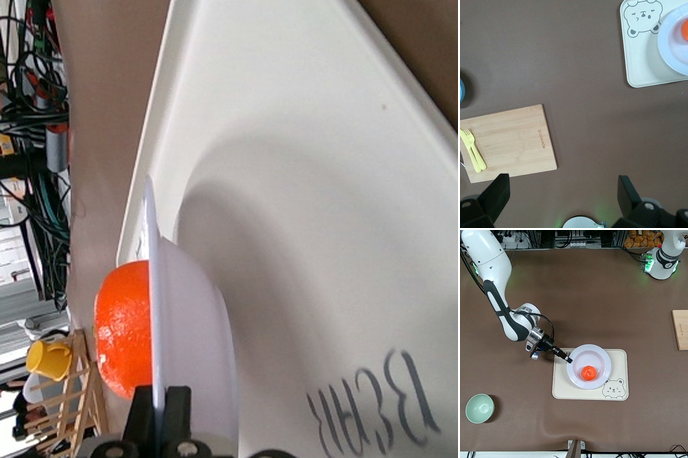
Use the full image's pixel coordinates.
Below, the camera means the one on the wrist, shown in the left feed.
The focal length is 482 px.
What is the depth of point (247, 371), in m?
0.273
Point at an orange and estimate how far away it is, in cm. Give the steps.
Location: (125, 326)
Edge pixels: (120, 266), (124, 397)
Size in pixels = sqrt((124 - 120)^2 + (397 - 266)^2) = 131 px
True size ≈ 6.2 cm
Depth = focal length * true size / size in pixels = 482 * 6.2 / 131 = 22.8 cm
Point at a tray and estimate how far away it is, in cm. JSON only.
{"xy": [342, 247], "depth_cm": 17.1}
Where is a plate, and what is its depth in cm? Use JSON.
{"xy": [199, 310], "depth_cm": 18.1}
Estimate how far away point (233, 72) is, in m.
0.212
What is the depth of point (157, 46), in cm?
29.3
